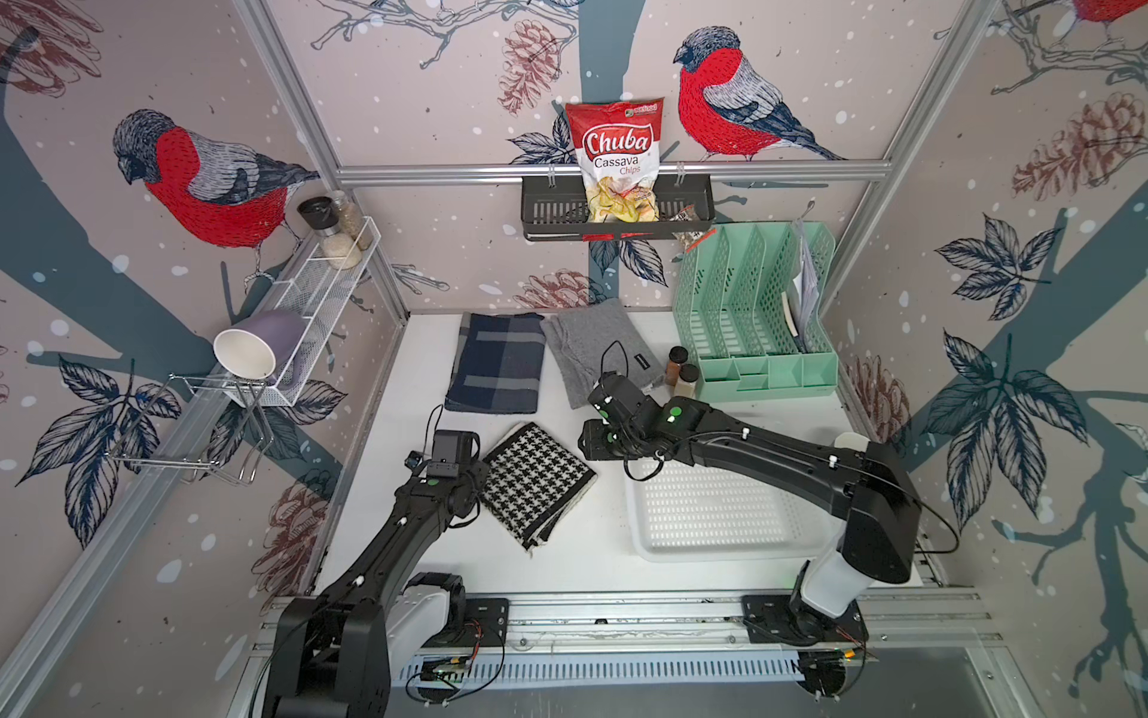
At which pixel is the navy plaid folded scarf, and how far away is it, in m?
(498, 362), 1.099 m
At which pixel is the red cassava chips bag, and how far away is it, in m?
(617, 143), 0.819 m
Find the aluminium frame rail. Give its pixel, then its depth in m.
(668, 175), 0.951 m
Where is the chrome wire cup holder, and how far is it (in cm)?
(201, 426), 60.2 cm
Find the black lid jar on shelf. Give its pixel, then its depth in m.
(318, 212), 0.794 m
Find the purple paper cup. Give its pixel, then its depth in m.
(259, 349), 0.619 m
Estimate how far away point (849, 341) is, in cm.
112.9
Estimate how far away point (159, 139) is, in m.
0.596
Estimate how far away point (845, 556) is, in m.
0.480
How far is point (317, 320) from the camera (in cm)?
71.9
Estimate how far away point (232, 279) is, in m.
0.718
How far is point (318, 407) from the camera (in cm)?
92.0
